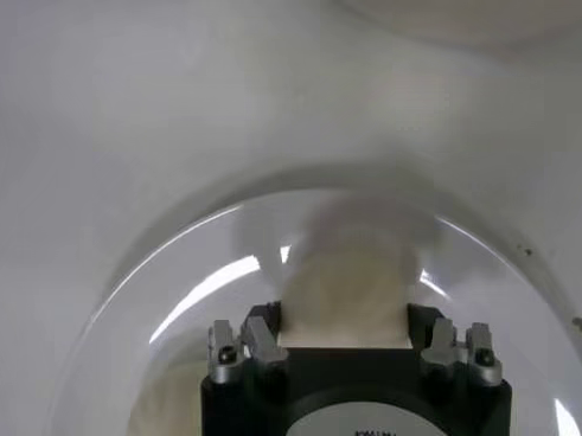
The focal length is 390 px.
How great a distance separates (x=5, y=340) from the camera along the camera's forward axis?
26.1cm

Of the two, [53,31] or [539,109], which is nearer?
[539,109]

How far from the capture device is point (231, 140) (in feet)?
0.84

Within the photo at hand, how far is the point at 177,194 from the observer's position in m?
0.26

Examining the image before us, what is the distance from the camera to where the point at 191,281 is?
236mm

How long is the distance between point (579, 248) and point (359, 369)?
0.19m

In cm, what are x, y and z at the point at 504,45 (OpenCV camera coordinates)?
(14.2, -11.5, 24.6)

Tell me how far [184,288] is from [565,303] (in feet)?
0.78

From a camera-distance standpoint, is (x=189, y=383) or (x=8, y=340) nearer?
(x=189, y=383)

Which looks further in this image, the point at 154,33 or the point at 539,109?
the point at 154,33

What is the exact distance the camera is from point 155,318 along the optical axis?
0.24 meters

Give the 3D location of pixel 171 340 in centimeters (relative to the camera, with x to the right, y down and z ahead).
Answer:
(-7.2, 7.4, 24.0)

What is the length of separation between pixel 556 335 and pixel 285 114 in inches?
8.47

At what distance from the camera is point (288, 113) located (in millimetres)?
255

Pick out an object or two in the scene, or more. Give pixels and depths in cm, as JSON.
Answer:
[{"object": "baozi", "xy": [351, 279], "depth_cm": 22.5}, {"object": "plate", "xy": [178, 307], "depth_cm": 23.8}]

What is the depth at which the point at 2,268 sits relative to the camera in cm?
26.4

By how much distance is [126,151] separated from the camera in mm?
262
